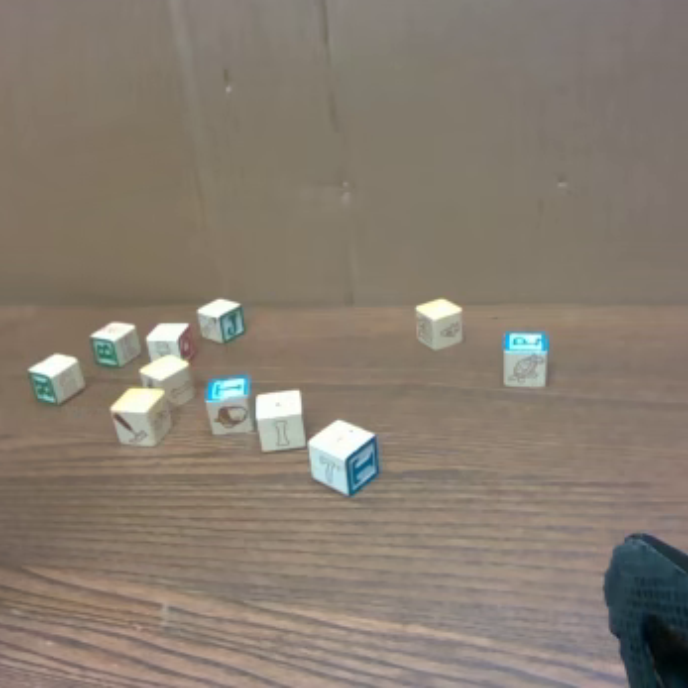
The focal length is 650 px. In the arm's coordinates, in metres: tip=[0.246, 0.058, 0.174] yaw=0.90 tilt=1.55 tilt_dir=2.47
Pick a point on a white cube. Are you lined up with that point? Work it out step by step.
White cube: pixel (278, 407)
Going straight down, the gripper lands: below the image
Error right in the image: about -0.036 m
Error up in the image: about 0.302 m
Image right, in the arm's axes = (cos(yaw), sin(yaw)) = (cos(0.90), sin(0.90)) = (0.622, 0.783)
Image up, in the arm's axes = (-sin(yaw), cos(yaw)) = (-0.783, 0.622)
Move = error right * image right + error up * image up = -0.036 * (0.622, 0.783) + 0.302 * (-0.783, 0.622) = (-0.259, 0.160) m
Goal = tip + move = (0.246, 0.058) + (-0.259, 0.160) = (-0.013, 0.218) m
Distance to move = sqrt((-0.259)^2 + 0.160^2) = 0.304 m
Lined up (within 0.02 m)? 0.304 >= 0.02, so no
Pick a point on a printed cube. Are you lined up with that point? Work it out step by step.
Printed cube: pixel (344, 443)
Going straight down, the gripper lands: below the image
Error right in the image: about 0.006 m
Error up in the image: about 0.252 m
Image right, in the arm's axes = (cos(yaw), sin(yaw)) = (cos(0.90), sin(0.90)) = (0.622, 0.783)
Image up, in the arm's axes = (-sin(yaw), cos(yaw)) = (-0.783, 0.622)
Move = error right * image right + error up * image up = 0.006 * (0.622, 0.783) + 0.252 * (-0.783, 0.622) = (-0.194, 0.161) m
Goal = tip + move = (0.246, 0.058) + (-0.194, 0.161) = (0.052, 0.219) m
Distance to move = sqrt((-0.194)^2 + 0.161^2) = 0.252 m
Lined up (within 0.02 m)? 0.252 >= 0.02, so no
